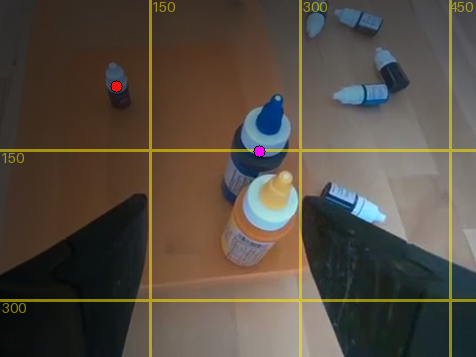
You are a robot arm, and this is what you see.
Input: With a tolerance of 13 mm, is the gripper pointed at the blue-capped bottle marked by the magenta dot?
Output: No
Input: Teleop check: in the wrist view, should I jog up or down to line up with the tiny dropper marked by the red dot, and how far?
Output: Up by 5 mm
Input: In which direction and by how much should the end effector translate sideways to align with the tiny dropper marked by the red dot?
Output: Left by 76 mm
